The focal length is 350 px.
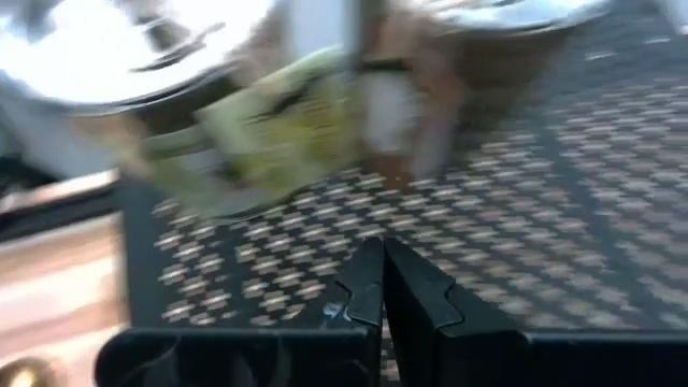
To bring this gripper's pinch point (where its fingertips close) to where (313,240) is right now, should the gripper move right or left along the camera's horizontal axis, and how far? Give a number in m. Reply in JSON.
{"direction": "left", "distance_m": 0.024}

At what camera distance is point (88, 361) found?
26.4 centimetres

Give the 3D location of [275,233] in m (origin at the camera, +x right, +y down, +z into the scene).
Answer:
(-0.031, 0.016, 0.150)

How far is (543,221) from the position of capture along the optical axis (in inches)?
6.00

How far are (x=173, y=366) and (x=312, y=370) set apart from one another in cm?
1.4

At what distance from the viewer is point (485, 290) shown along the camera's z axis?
142 millimetres

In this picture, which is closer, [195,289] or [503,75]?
[503,75]

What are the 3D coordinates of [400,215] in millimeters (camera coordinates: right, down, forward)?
(24, 8, 154)

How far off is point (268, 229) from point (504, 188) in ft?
0.35

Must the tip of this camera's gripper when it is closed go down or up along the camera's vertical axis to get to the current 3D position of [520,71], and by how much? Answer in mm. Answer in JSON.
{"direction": "up", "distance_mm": 53}

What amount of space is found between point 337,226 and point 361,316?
9.2cm

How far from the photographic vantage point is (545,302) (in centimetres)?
14.0

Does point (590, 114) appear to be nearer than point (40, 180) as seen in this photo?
Yes

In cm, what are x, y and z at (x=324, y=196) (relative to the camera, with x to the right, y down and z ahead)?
(-1.0, 0.0, 15.7)

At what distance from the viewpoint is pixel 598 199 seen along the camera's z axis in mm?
155

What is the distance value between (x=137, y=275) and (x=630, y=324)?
202mm

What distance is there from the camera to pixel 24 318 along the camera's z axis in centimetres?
27.6

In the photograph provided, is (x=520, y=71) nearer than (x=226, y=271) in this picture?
Yes

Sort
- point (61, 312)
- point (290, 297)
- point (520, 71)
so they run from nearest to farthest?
point (520, 71), point (290, 297), point (61, 312)

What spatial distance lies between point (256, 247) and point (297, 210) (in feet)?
0.08

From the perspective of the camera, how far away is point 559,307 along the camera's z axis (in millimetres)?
139

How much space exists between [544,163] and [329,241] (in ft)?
0.35

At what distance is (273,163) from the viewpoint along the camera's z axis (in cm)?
10.6

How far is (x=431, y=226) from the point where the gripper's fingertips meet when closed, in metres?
0.05

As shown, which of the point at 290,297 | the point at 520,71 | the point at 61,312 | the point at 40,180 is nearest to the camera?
the point at 520,71

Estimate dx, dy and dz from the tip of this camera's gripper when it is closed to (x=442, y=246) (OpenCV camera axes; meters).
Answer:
(0.031, 0.002, 0.039)

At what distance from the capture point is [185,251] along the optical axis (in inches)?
5.84
